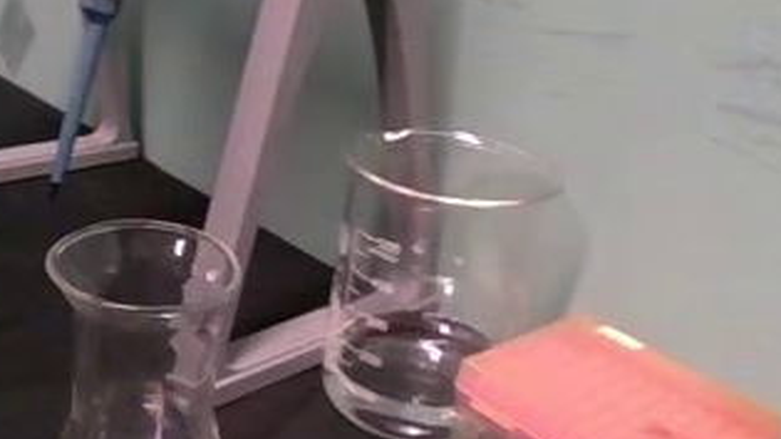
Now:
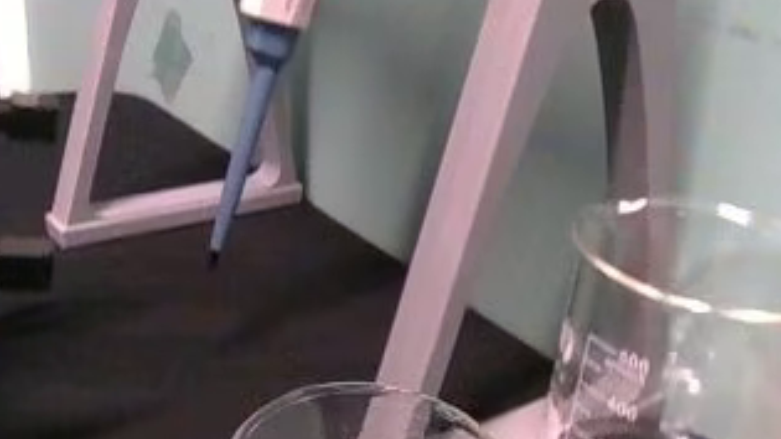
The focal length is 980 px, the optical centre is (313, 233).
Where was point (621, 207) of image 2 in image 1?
[387, 135]
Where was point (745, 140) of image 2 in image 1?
[487, 83]
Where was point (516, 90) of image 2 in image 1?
[294, 34]
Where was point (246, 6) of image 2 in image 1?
out of view
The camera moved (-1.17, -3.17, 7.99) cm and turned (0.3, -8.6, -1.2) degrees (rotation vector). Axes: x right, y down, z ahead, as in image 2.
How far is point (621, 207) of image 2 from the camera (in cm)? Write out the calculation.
Match in image 1: (387, 135)
Lens distortion: small
With the camera's turn undone = (387, 135) rotated by (-0.3, 8.6, 1.2) degrees = (540, 141)
Parallax in x = 540 − 621 = -81 px
Pixels from centre = 540 − 313 = 227 px
Depth = (focal length × move right − pixels from centre × move ahead) / parallax = (980 × (-1.17) − 227 × 7.99) / (-81) = (-1146.6 − 1813.73) / (-81) = -2960.33 / (-81) = 36.5 cm
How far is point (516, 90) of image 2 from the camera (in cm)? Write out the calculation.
Match in image 1: (294, 34)
Lens distortion: small
With the camera's turn undone = (294, 34) rotated by (-0.3, 8.6, 1.2) degrees = (446, 39)
Parallax in x = 446 − 516 = -70 px
Pixels from centre = 446 − 313 = 133 px
Depth = (focal length × move right − pixels from centre × move ahead) / parallax = (980 × (-1.17) − 133 × 7.99) / (-70) = (-1146.6 − 1062.67) / (-70) = -2209.27 / (-70) = 31.6 cm
